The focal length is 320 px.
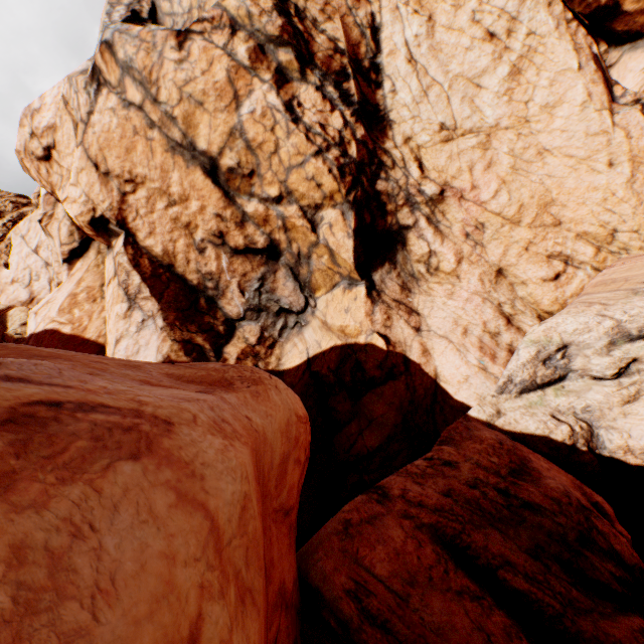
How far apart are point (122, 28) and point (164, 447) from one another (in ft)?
60.9

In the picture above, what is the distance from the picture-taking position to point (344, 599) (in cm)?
616

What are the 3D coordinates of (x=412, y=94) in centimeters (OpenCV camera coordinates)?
(419, -1061, 1499)

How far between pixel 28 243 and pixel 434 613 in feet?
145

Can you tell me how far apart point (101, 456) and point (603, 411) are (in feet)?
41.0

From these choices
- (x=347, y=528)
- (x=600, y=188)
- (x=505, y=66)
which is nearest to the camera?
(x=347, y=528)

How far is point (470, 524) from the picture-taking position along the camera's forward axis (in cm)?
653

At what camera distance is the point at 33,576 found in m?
1.12

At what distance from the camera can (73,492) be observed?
5.00 ft

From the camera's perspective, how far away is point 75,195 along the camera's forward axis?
16.1 m

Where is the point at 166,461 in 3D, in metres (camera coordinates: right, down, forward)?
(-1.05, 0.94, 2.17)

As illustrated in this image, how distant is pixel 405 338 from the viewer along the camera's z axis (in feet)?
44.1

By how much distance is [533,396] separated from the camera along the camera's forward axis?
10.4 m

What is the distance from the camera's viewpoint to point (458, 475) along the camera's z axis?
7.71m

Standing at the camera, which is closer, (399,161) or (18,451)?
(18,451)

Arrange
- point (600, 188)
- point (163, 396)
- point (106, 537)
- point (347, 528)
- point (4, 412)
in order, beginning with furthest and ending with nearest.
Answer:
1. point (600, 188)
2. point (347, 528)
3. point (163, 396)
4. point (4, 412)
5. point (106, 537)

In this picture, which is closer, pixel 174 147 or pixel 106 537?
pixel 106 537

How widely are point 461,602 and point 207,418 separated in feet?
18.1

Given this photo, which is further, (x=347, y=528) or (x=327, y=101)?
(x=327, y=101)

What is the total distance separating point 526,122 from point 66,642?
19475mm

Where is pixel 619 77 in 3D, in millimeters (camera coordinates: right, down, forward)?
(13592, -11154, 14719)

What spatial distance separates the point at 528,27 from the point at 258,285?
17.1 meters

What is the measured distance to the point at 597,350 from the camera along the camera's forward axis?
9.59m
